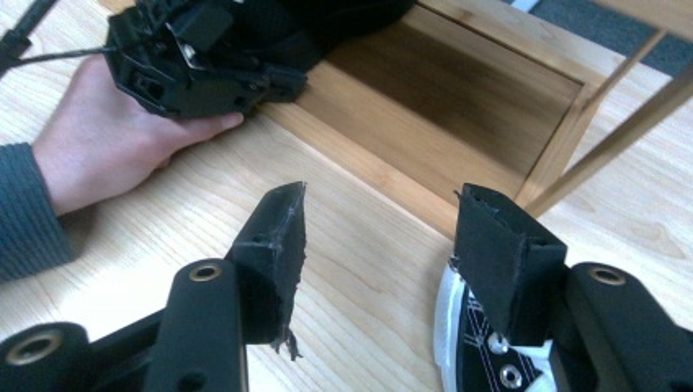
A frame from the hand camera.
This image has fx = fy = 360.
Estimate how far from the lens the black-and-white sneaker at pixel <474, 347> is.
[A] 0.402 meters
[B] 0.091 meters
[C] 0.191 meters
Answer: C
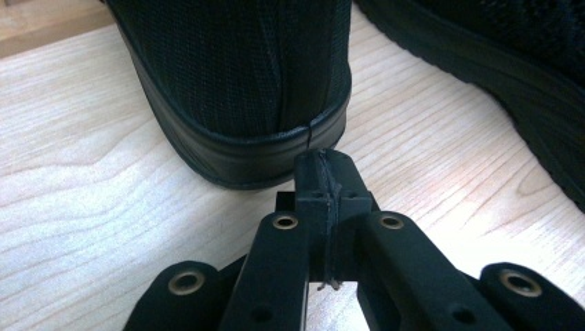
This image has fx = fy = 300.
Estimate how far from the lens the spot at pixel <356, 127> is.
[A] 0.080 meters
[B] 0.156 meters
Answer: B
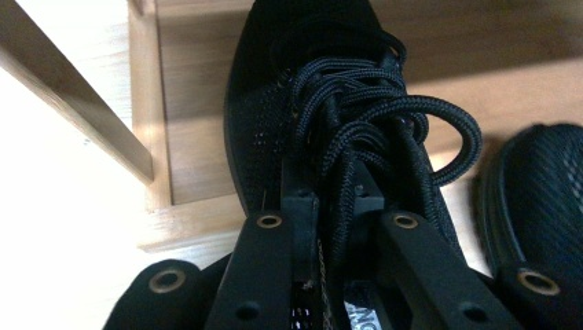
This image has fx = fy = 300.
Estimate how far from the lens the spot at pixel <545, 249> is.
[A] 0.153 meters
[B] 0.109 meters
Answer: A
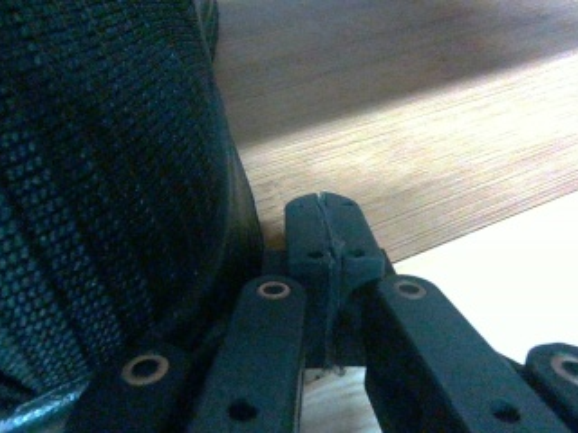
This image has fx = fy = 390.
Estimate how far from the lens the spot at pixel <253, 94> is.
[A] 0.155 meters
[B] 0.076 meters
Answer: A
